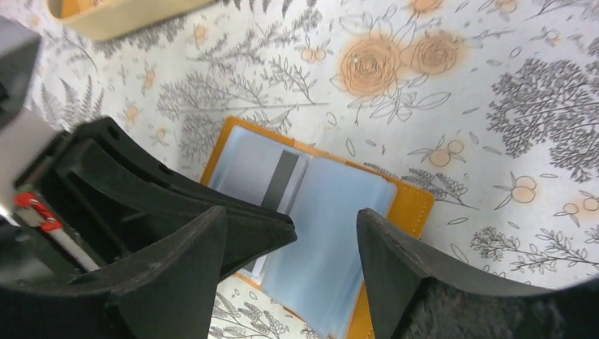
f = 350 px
(1) Taking the surface at (393, 151) as the reference, how far behind it is the surface at (44, 18) in depth?
Solution: Close to 16.5 cm.
(2) How far is the surface at (265, 12) from me, looking through this camera?
Solution: 27.8 cm or so.
(3) What depth would a depth sensor at the camera report for the surface at (378, 298)?
Solution: Estimated at 11.1 cm.
(4) Distance of the surface at (50, 114) from camera < 20 cm?
Solution: no
(5) hey which is further back, the surface at (428, 101) or the surface at (121, 283)
Solution: The surface at (428, 101), I'd say.
(6) Could you work out the distance between the surface at (121, 283) and the surface at (378, 298)?
Solution: It's about 7.6 cm.
